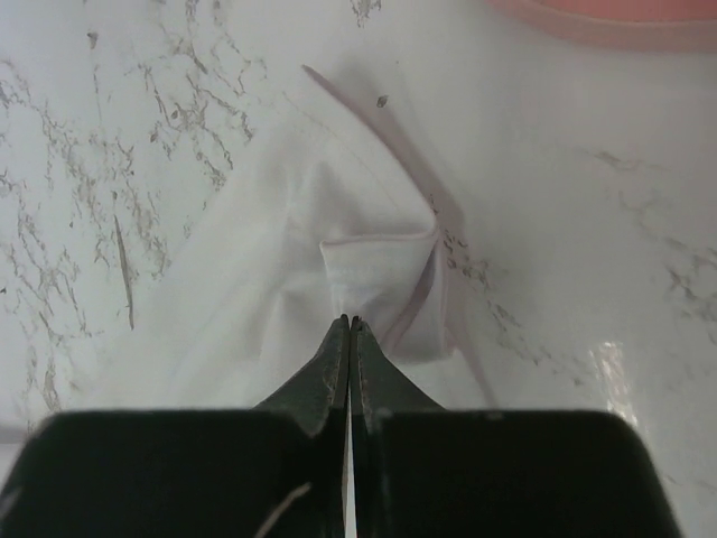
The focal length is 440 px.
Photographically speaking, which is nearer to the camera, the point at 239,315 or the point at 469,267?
the point at 469,267

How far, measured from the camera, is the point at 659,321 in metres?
0.136

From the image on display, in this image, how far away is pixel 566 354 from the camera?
0.481 feet

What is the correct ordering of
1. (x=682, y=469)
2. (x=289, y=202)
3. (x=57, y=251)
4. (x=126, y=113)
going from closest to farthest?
(x=682, y=469) → (x=289, y=202) → (x=126, y=113) → (x=57, y=251)

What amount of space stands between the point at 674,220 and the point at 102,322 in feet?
0.839

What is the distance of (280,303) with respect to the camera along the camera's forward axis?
0.601 ft

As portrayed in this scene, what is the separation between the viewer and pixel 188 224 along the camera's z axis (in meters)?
0.207

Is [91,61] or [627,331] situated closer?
[627,331]

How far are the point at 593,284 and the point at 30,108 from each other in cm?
30.2

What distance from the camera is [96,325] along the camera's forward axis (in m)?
0.232

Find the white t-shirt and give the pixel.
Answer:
[280, 280]

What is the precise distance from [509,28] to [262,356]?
6.19 inches

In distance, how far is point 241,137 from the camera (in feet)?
0.637

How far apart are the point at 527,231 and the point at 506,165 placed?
0.079 ft

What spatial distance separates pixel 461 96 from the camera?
15.8 cm

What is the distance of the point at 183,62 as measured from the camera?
0.206 m

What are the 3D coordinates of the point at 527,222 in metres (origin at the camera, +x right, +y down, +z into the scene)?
(0.059, -0.016, 0.150)

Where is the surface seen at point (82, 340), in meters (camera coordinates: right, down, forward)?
(-0.149, 0.038, 0.237)
